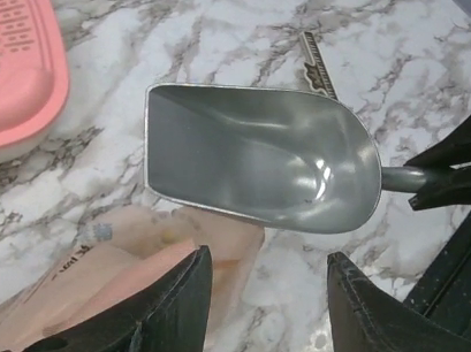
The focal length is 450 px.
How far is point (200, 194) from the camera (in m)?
0.243
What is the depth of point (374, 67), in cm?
62.9
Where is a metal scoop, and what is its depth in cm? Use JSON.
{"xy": [263, 157], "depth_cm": 27.1}
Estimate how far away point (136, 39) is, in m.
0.539
